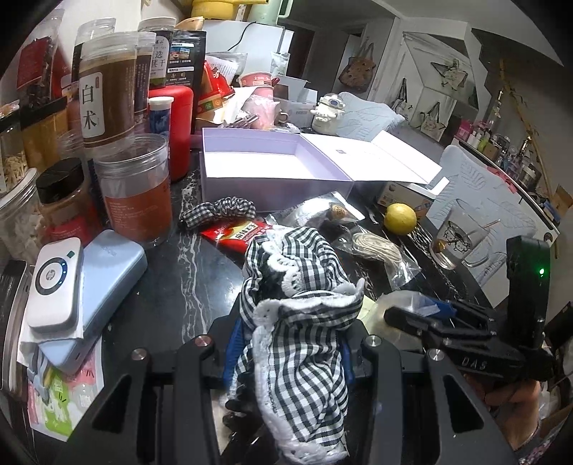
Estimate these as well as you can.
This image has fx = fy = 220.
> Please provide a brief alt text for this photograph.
Robotic gripper holding checked fabric above a cluttered counter
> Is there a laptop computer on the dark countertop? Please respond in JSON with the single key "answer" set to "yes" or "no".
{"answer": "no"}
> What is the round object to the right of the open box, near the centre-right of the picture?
A yellow fruit, possibly a lemon
> So how far away from us is pixel (225,288) in this picture?
21.0cm
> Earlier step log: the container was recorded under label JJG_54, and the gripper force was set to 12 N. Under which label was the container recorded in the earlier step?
The container was recorded under the label JJG_54.
